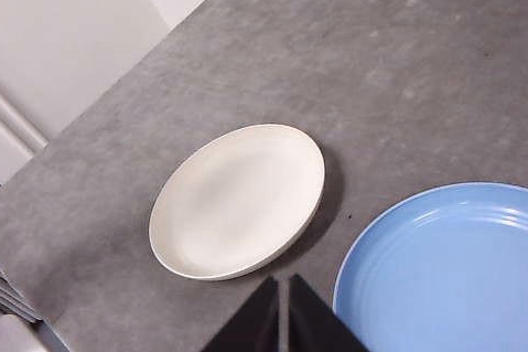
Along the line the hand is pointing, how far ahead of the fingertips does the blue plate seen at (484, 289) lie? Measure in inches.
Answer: 8.3 in
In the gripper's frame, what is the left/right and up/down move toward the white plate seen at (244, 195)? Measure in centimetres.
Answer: Left: 4.1 cm / down: 14.8 cm
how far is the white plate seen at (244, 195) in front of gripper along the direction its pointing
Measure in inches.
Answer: 15.4 in
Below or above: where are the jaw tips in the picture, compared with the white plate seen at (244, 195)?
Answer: Below
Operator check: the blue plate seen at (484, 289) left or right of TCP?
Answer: Right
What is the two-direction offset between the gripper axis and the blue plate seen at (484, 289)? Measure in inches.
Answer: Right: 5.9 in / down: 5.6 in
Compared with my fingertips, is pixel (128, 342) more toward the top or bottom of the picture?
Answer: Bottom
